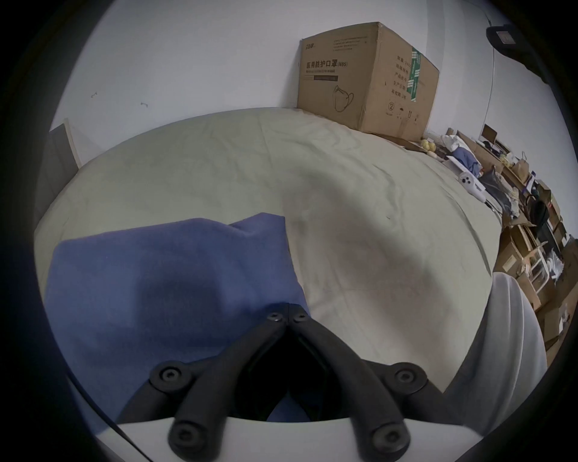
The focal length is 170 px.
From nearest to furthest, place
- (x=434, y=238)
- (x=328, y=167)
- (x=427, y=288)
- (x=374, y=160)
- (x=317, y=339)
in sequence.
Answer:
1. (x=317, y=339)
2. (x=427, y=288)
3. (x=434, y=238)
4. (x=328, y=167)
5. (x=374, y=160)

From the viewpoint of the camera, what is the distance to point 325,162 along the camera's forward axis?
0.295 m

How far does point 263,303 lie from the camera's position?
0.117m

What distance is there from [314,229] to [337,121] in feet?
2.342

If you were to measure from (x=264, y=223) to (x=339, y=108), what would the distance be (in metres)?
0.742

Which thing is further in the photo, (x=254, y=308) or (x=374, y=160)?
(x=374, y=160)

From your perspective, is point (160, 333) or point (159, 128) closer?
point (160, 333)

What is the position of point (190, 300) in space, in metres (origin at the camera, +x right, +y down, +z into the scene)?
(-0.076, 0.052, 0.110)

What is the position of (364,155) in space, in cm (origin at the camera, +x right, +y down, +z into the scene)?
(17.6, -18.1, 35.3)

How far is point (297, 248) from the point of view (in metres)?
0.160

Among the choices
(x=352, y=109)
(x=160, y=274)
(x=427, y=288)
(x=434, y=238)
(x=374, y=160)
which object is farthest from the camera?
(x=352, y=109)

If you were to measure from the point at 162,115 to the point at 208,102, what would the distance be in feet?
0.910

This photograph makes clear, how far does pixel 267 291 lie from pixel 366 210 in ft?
0.537

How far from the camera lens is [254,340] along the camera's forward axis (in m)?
0.068

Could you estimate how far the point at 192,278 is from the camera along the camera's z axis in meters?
0.118

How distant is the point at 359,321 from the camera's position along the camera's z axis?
0.383 ft

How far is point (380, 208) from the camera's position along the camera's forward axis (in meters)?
0.216

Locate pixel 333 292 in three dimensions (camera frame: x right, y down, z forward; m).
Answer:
(0.037, 0.051, 0.133)

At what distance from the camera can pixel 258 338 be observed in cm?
6.9

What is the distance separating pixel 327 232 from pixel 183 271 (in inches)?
5.57

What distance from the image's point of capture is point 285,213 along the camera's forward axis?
19.2 centimetres

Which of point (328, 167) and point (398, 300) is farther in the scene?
point (328, 167)
